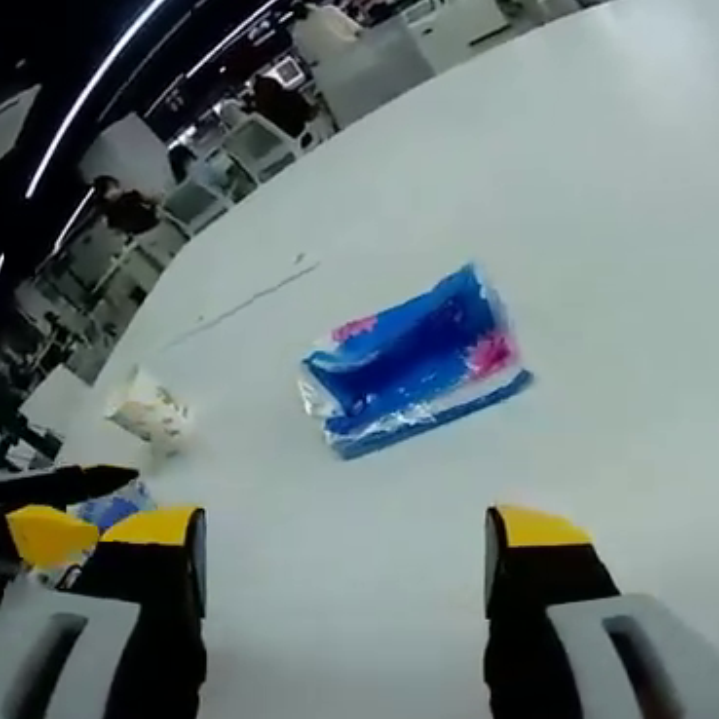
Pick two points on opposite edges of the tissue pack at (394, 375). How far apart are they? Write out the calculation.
Actual span ≈ 13.7 cm
Opposite edges: (313, 416), (509, 320)
Span in the image = √((509 − 313)² + (416 − 320)²) = 218 px
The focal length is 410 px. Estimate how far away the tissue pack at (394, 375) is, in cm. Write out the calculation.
Distance = focal length × actual span / span in the image = 410 × 13.7 / 218 = 25.8 cm
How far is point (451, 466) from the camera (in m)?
0.198
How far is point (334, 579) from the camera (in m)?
0.191
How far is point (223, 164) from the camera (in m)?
3.207
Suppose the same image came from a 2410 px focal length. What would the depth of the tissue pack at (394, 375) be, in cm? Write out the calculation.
Distance = focal length × actual span / span in the image = 2410 × 13.7 / 218 = 151.5 cm
